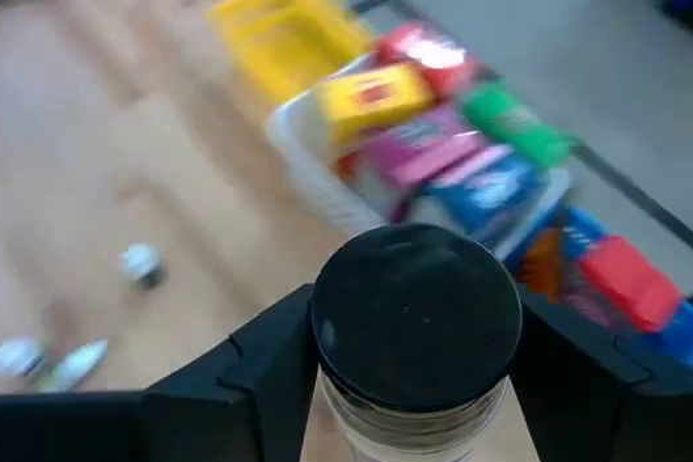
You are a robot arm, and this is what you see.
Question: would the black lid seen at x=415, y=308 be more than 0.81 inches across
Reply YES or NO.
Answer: YES

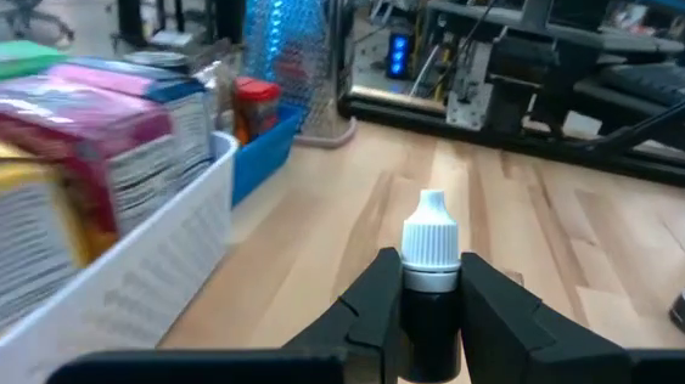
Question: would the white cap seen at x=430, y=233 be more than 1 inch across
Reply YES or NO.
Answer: NO

